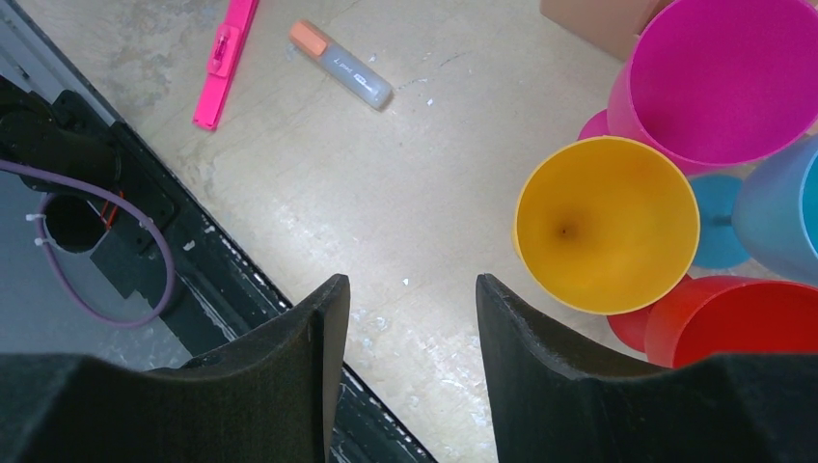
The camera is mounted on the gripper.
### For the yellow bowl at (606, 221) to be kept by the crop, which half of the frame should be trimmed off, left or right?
left

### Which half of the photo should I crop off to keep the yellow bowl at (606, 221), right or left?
left

